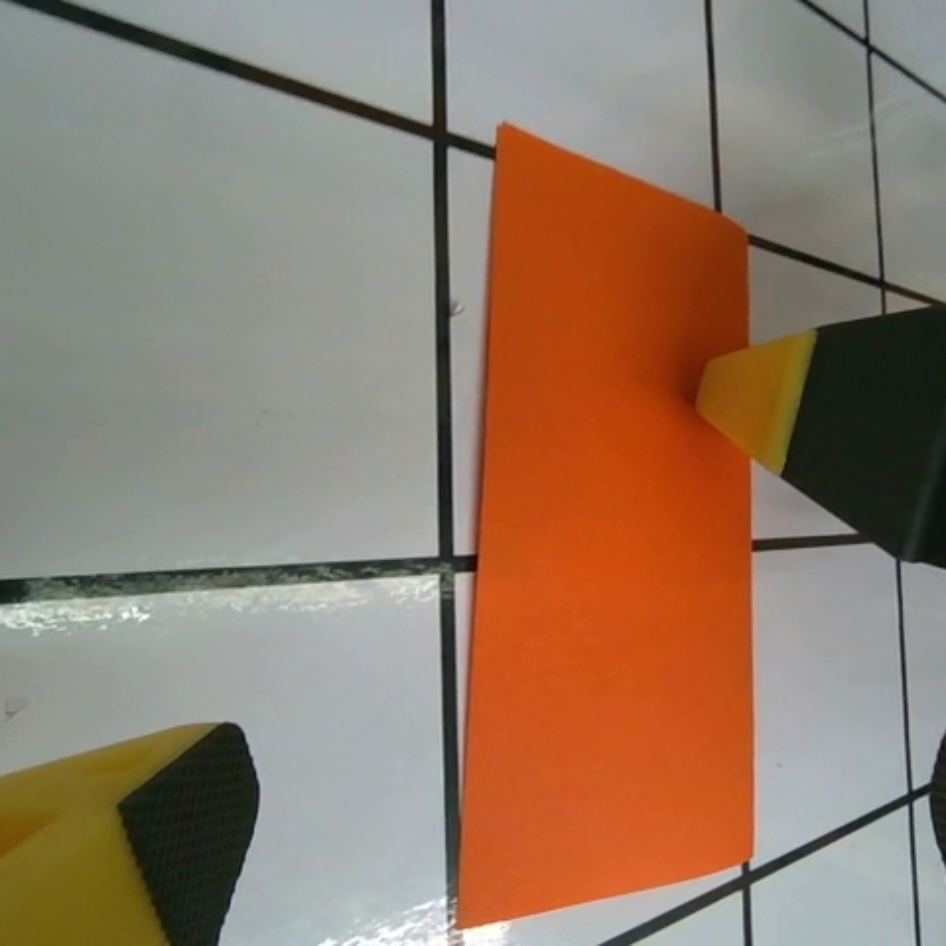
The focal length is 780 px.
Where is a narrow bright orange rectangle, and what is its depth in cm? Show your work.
Position in the image: (606, 594)
Edges: (607, 168), (607, 897)
Size in pixels = 897 − 168 = 729 px
Physical size ≈ 19.4 cm
Distance = focal length × physical size ÷ size in pixels = 780 × 19.4 ÷ 729 = 20.8 cm
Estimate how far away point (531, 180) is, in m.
0.198
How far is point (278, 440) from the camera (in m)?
0.153
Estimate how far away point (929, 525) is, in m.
0.170
